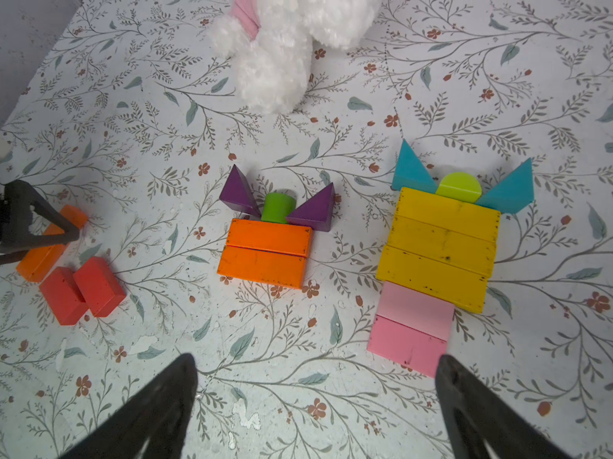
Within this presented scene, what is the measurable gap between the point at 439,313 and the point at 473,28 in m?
0.330

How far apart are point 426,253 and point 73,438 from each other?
0.382 meters

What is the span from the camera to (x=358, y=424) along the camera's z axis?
218 mm

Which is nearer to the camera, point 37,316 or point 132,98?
point 37,316

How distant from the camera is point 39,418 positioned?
280 mm

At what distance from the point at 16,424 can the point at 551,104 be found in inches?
25.40

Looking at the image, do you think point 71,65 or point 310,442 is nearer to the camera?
point 310,442

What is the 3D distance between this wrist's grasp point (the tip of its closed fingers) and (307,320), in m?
0.159

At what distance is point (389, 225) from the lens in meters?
0.261

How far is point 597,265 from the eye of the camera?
0.214 m

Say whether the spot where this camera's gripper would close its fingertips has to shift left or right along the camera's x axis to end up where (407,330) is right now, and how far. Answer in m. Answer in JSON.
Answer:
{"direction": "right", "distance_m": 0.082}

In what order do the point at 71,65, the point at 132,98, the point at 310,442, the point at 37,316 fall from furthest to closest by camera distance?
the point at 71,65, the point at 132,98, the point at 37,316, the point at 310,442

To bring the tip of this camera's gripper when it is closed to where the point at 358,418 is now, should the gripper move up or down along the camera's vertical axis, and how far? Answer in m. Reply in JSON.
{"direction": "down", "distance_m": 0.101}

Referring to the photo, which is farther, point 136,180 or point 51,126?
point 51,126

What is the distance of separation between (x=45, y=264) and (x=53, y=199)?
9.8cm

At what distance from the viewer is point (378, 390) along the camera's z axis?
222 millimetres

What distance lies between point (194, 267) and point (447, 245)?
0.862 feet

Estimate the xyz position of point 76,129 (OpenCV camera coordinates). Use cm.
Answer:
(-35.0, -14.2, 40.4)

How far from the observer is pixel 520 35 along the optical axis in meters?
0.293

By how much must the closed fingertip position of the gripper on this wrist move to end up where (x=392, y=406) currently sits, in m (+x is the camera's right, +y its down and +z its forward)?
(0.068, 0.091, 0.121)

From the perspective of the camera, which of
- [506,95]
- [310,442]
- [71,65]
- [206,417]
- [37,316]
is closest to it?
[310,442]

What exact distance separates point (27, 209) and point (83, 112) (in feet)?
0.760

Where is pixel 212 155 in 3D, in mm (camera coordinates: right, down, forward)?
(-120, -89, 335)

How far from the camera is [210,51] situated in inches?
15.68

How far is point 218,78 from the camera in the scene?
1.235ft

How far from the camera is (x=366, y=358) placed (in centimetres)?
23.1

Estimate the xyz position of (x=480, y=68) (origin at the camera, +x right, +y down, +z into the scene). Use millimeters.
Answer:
(205, -177, 291)
